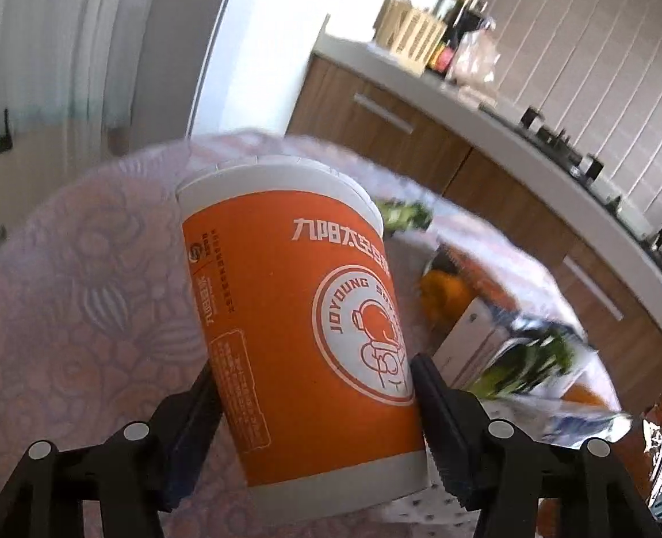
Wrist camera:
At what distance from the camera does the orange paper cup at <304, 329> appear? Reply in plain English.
Estimated at 9.4 centimetres.
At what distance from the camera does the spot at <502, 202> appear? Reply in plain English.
Estimated at 51.5 centimetres.
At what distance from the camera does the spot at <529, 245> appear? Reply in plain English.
Estimated at 50.4 centimetres.
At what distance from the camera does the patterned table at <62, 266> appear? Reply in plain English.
Estimated at 15.5 centimetres.
